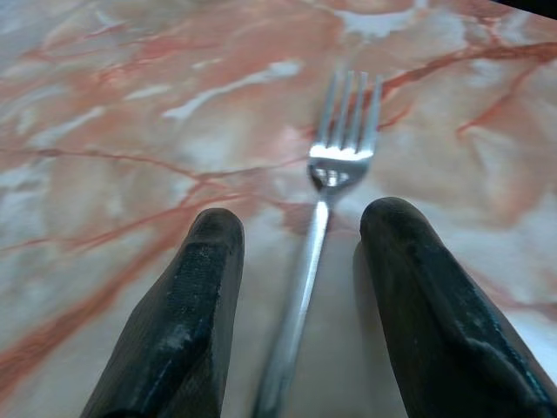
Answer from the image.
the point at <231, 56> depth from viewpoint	20.8 cm
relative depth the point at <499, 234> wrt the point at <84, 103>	-7.6 cm
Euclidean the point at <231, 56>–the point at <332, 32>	6.3 cm
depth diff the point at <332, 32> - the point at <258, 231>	8.0 cm
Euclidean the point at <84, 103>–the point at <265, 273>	15.6 cm
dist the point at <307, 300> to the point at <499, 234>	7.1 cm
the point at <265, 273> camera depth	12.0 cm
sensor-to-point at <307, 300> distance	11.2 cm
